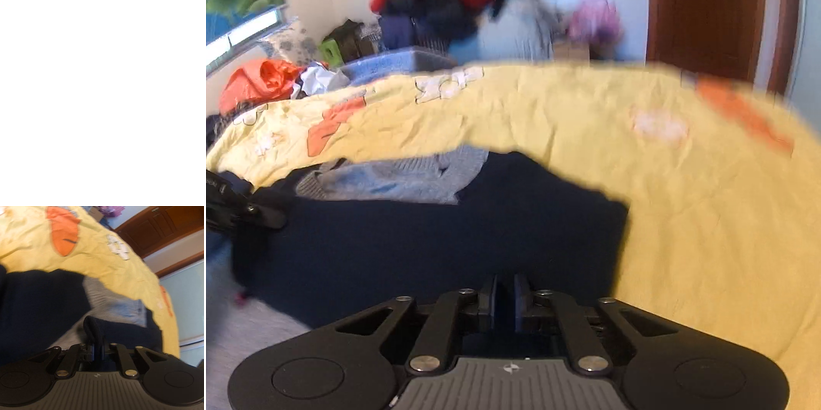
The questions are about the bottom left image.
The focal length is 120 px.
Question: Depth comparison between the point at (x=81, y=327) and the garment @ (x=35, y=303): which is farther?
Options: the point at (x=81, y=327) | the garment @ (x=35, y=303)
Answer: the point at (x=81, y=327)

Question: Quick one: depth of the point at (x=76, y=280)?
Options: 10 cm | 18 cm
Answer: 18 cm

Question: Ranking the point at (x=122, y=357) and the point at (x=156, y=324) by distance from the camera, which comes out farther?
Options: the point at (x=156, y=324) | the point at (x=122, y=357)
Answer: the point at (x=156, y=324)

Question: How far back from the lens is the point at (x=149, y=243)?
Options: 119 cm | 192 cm | 45 cm | 73 cm
Answer: 192 cm

